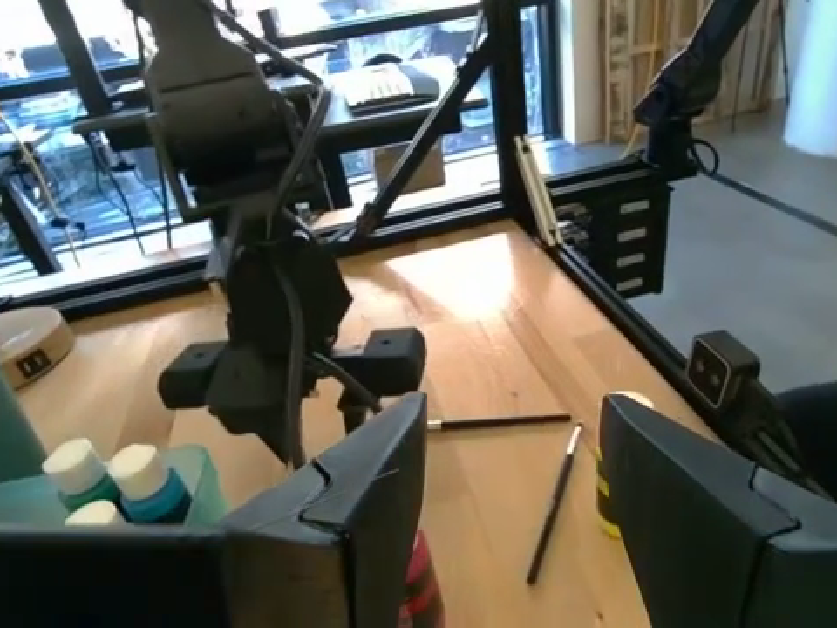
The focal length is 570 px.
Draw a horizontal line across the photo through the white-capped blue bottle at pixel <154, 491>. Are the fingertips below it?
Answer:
No.
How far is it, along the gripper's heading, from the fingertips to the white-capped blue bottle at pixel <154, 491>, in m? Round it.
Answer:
0.18 meters from the fingertips.
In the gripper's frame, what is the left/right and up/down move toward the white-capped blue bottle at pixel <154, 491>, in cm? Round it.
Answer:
It's 19 centimeters left and 15 centimeters down in the gripper's frame.
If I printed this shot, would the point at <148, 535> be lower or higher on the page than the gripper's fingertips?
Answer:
In the shot, the point at <148, 535> appears lower than the gripper's fingertips.
